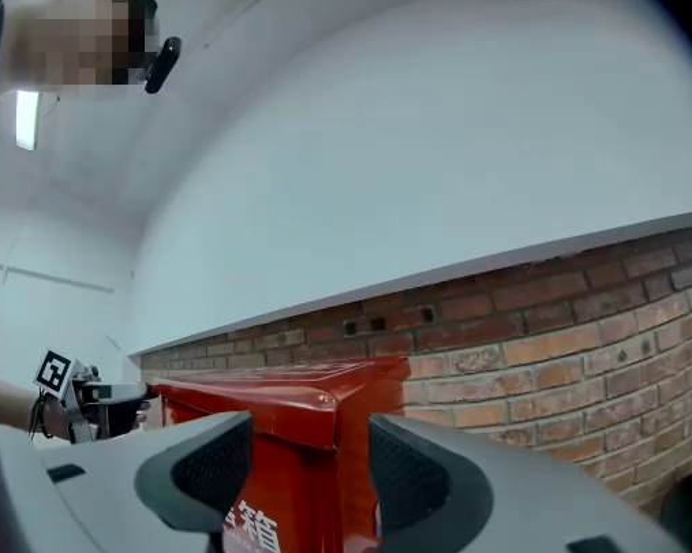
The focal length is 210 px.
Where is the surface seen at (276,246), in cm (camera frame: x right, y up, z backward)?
(-20.4, 9.3, -59.0)

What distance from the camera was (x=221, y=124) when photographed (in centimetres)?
127.7

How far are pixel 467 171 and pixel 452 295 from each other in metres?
0.271

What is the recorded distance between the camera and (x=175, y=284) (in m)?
0.907

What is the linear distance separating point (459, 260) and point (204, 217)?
1.120m

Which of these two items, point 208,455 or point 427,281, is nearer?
point 208,455

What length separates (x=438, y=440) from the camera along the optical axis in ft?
0.208

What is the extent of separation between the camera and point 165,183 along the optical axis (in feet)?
5.178

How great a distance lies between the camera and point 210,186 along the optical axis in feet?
3.223

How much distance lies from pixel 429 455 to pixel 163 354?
1.833 meters

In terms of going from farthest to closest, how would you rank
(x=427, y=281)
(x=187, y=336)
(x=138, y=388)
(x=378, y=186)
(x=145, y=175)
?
(x=145, y=175) > (x=187, y=336) > (x=378, y=186) > (x=427, y=281) > (x=138, y=388)

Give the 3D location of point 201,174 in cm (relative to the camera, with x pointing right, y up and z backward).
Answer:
(-94.2, 73.2, -113.9)

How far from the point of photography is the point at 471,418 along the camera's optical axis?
0.367 metres

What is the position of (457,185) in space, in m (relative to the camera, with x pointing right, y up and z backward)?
(0.232, 0.190, -0.402)

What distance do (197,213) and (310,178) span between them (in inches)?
32.35

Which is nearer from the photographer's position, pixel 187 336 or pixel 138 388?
pixel 138 388

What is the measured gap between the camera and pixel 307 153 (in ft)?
2.123

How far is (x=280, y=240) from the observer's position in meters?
0.588

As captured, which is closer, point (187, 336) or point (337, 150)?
point (337, 150)

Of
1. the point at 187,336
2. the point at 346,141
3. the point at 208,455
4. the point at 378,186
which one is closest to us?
the point at 208,455

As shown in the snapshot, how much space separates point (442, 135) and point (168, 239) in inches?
64.46

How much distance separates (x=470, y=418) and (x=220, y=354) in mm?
959

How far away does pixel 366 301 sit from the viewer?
55.6 centimetres
